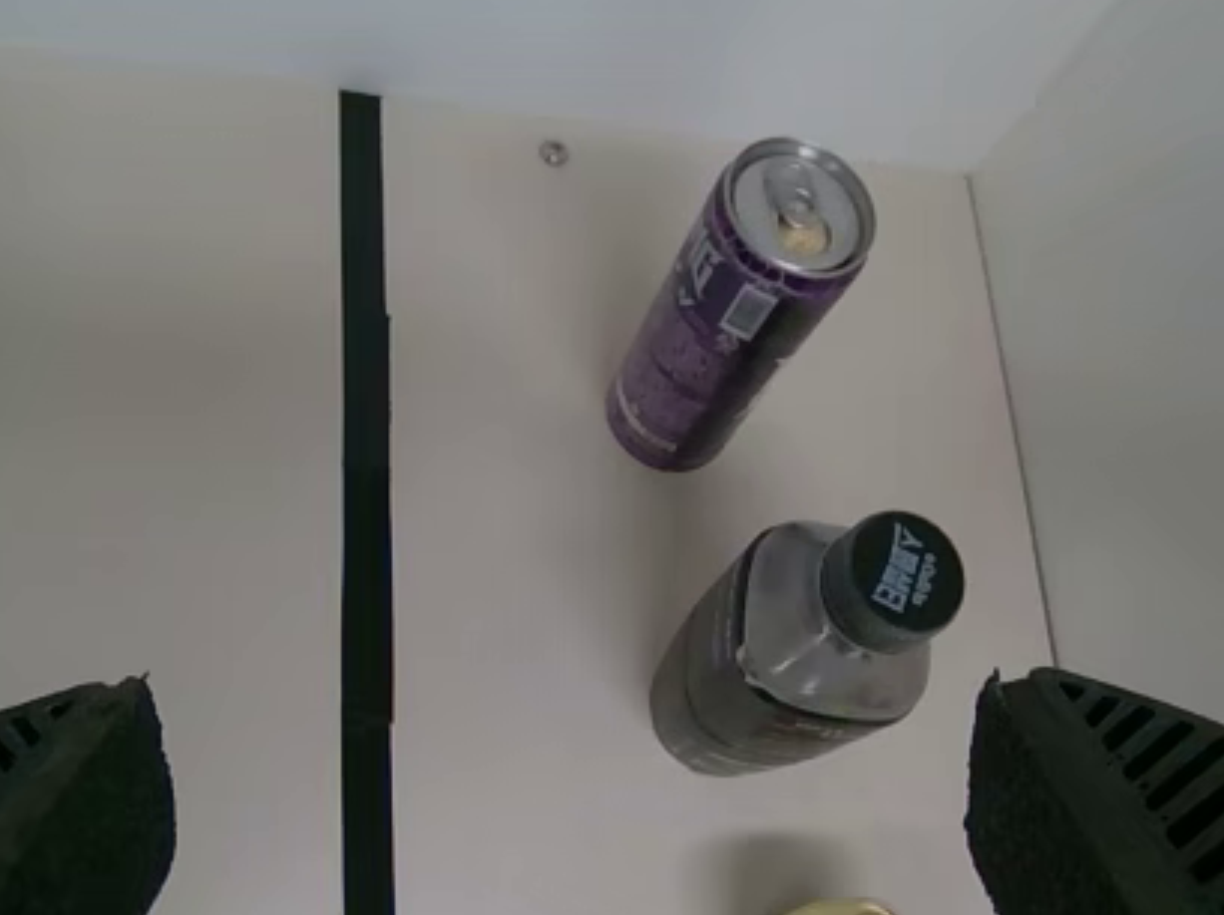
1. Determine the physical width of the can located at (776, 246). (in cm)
5.1 centimeters
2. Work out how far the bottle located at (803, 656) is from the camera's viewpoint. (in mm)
363 millimeters
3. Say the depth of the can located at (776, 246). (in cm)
38.4 centimeters
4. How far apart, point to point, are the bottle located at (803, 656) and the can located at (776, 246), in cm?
13.5 centimeters
